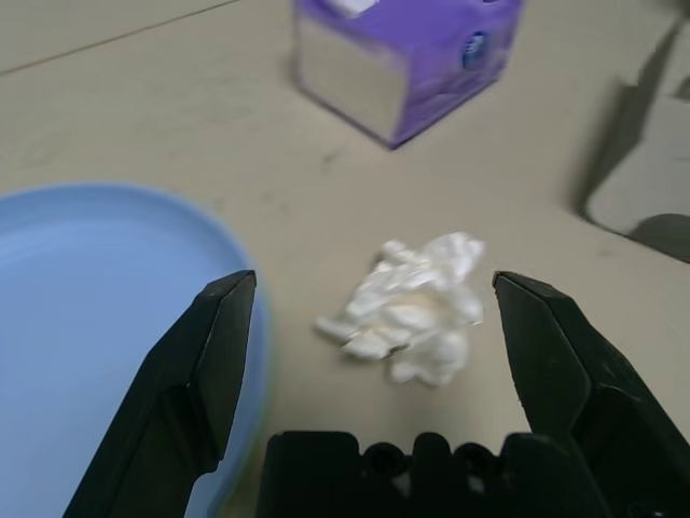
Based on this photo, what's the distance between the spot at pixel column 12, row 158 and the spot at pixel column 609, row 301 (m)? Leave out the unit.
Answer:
0.355
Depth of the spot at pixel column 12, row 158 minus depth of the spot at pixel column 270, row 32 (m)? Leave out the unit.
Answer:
-0.086
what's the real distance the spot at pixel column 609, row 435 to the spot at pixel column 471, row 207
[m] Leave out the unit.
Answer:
0.177
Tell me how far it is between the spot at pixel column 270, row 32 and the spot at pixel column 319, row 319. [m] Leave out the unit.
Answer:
0.272
